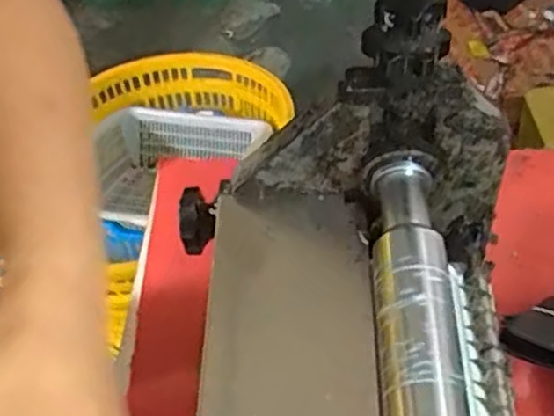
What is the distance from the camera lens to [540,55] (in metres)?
1.519

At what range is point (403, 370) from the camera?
34.7cm

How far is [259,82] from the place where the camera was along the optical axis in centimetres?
148.1

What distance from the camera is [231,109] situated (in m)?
1.552

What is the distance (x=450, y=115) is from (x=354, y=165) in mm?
71

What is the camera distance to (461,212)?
1.572 ft

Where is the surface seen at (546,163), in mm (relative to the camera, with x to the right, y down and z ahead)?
(277, -46, 700)

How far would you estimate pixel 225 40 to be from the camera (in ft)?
6.979

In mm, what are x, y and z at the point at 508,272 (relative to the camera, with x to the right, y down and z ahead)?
(215, 59, 633)

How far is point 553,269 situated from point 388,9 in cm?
38.8

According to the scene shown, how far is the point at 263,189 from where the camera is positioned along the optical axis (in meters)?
0.469

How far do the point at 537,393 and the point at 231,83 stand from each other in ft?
3.610

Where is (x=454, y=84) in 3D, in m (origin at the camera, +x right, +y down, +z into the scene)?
(0.102, -0.070, 0.394)

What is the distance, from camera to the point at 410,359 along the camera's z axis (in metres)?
0.349

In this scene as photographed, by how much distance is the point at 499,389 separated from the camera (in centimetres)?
41.0
